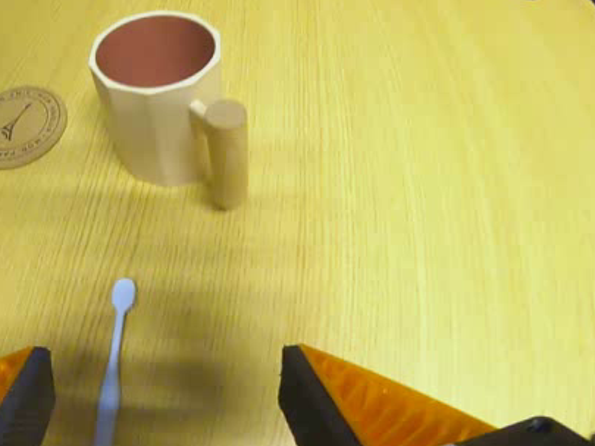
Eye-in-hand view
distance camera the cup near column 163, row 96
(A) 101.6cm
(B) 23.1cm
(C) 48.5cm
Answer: B
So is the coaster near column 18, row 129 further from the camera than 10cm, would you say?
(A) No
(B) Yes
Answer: B
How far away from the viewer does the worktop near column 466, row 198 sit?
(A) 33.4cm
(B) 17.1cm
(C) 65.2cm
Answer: A
